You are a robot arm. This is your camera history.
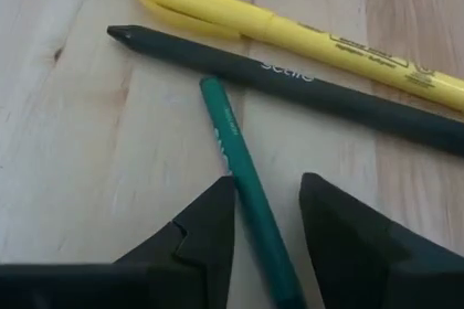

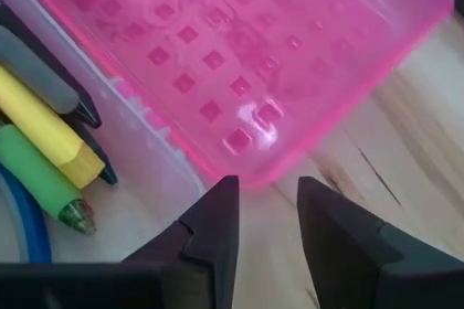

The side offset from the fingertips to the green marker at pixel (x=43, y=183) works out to seven centimetres left.
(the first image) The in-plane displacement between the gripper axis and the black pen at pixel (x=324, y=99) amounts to two centimetres right and two centimetres up.
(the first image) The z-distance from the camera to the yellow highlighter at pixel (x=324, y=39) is thirteen centimetres.
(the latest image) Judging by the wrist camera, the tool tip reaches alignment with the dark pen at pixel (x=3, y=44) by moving up.
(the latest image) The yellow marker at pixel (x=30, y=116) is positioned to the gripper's left.
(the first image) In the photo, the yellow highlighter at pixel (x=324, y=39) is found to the right of the gripper.
